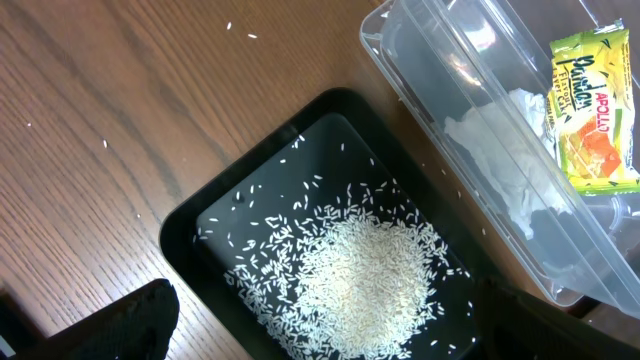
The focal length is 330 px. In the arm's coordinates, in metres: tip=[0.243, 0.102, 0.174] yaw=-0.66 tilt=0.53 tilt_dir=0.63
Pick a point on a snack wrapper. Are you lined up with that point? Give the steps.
Snack wrapper: at (590, 98)
Spot straight below the gripper: (286, 231)
Error right in the picture ≈ 0.233 m
Error up in the picture ≈ 0.109 m
Picture right, in the arm's axes = (cos(yaw), sin(yaw)) = (cos(-0.66), sin(-0.66)) = (0.790, -0.613)
Picture up, in the arm's axes = (-sin(yaw), cos(yaw)) = (0.613, 0.790)
Move = error right · picture right + error up · picture up = 0.233 · (0.790, -0.613) + 0.109 · (0.613, 0.790) = (0.251, -0.057) m
New position = tip + move = (0.243, 0.102) + (0.251, -0.057) = (0.494, 0.045) m
Length of the move = √(0.251² + (-0.057)²) = 0.257 m
Lined up (within 0.02 m)? 0.257 ≥ 0.02, so no
